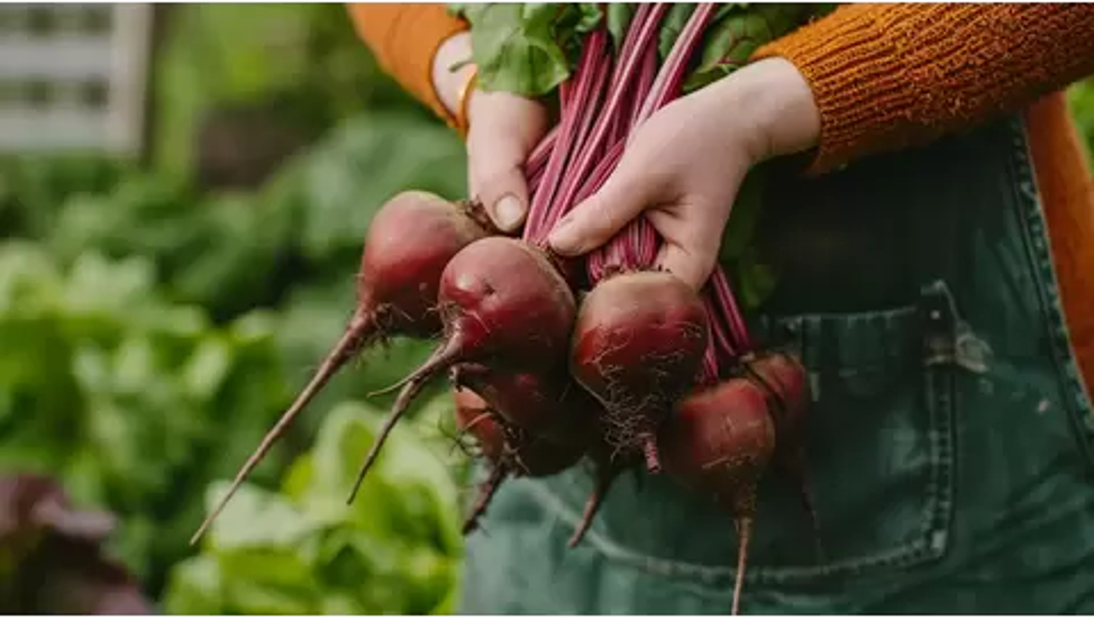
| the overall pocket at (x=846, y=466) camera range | 126.6 cm |
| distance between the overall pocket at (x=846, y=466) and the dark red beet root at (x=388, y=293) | 26.5 cm |
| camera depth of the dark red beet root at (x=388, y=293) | 120.0 cm |
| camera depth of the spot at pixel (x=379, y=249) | 119.9 cm |
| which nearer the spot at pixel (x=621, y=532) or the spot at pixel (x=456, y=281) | the spot at pixel (x=456, y=281) |
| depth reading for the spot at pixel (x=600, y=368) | 111.8 cm |
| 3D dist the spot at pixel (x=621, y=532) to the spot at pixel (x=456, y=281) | 24.1 cm |
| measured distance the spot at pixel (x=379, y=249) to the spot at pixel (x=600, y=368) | 14.8 cm |
